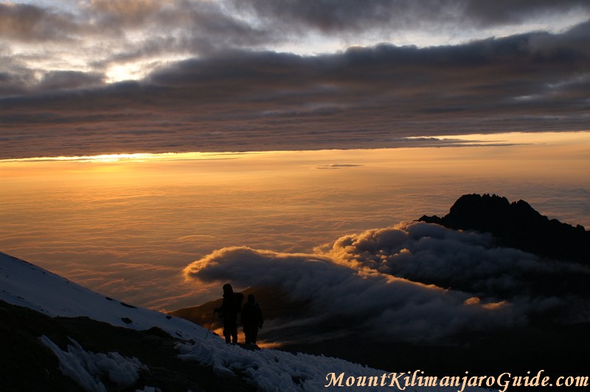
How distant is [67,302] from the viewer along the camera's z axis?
29359mm

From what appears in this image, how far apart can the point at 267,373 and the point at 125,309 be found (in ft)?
77.2

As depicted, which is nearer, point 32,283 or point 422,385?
point 422,385

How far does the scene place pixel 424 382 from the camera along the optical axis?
24.1m

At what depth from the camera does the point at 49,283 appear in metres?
33.9

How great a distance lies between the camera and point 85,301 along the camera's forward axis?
105 feet

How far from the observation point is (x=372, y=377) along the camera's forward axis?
19500 millimetres

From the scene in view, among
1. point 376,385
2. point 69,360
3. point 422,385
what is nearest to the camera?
point 69,360

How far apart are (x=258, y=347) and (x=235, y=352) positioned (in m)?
5.14

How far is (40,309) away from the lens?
2272cm

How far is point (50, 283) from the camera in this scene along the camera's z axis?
3400 cm

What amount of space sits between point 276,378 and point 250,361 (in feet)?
3.82

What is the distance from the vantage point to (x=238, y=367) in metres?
14.1

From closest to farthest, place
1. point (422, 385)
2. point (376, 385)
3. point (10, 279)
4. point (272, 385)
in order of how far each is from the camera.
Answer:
point (272, 385), point (376, 385), point (422, 385), point (10, 279)

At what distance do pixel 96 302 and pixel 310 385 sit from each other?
77.1 feet

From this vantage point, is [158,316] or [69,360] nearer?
[69,360]

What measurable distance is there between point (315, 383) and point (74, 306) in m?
20.3

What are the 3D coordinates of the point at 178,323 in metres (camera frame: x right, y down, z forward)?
(-9.43, 10.26, 34.91)

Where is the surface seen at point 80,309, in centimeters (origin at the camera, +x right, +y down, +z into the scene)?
(-1420, 755, 2867)

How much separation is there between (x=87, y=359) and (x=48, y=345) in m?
1.10

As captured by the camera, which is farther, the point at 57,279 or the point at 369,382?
the point at 57,279

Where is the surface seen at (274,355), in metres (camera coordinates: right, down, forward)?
(-0.82, 6.45, 17.47)

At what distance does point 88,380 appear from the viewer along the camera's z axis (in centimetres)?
1005
